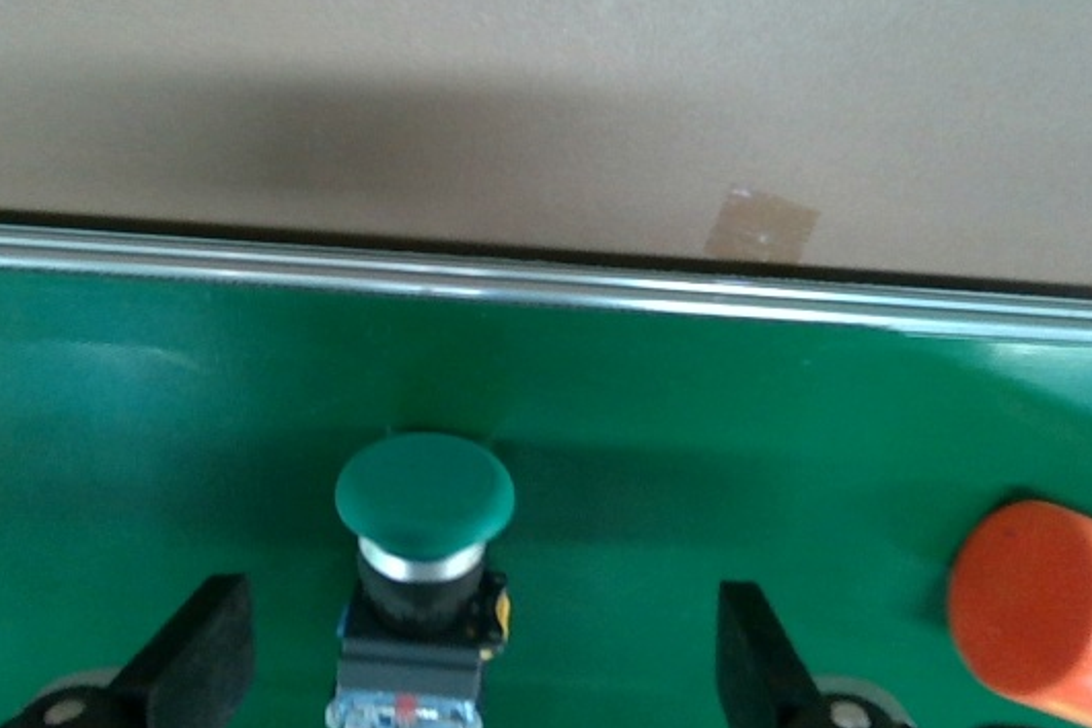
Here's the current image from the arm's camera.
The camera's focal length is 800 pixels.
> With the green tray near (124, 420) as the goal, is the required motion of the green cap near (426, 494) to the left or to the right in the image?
left
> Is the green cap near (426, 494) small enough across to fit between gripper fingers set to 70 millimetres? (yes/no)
yes
